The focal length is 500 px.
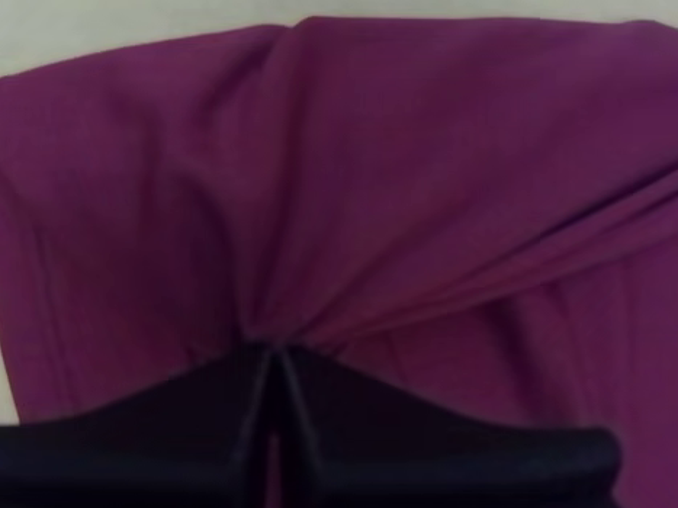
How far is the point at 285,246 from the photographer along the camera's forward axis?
0.14 metres

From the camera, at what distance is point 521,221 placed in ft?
0.51

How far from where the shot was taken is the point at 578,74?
16.9 cm

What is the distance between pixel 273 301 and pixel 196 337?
0.03m

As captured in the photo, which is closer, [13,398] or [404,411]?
[404,411]

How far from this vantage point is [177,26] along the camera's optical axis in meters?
0.16

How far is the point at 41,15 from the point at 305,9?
0.327ft

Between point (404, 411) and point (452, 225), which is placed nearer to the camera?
point (404, 411)

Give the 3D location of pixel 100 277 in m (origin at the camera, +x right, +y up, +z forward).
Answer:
(-0.070, -0.008, 0.136)

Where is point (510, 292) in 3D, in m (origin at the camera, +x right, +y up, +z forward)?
(0.057, -0.013, 0.160)

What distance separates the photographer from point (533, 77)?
0.17 metres

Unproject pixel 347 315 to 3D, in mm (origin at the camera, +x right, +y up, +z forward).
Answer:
(3, -18, 145)

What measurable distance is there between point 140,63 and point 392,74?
7.9cm

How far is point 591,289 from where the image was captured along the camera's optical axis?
0.17 meters

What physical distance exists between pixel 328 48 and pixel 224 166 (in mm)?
55

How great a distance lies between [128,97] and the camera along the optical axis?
12.8 cm

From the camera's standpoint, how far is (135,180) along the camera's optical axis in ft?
0.42

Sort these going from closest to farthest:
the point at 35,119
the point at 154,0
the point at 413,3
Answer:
the point at 35,119 < the point at 154,0 < the point at 413,3

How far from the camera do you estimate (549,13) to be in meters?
0.19

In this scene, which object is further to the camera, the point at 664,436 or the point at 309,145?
the point at 664,436

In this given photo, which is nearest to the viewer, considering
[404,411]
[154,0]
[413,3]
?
[404,411]

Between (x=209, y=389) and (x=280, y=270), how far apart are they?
0.07m

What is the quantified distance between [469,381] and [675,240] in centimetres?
11.6
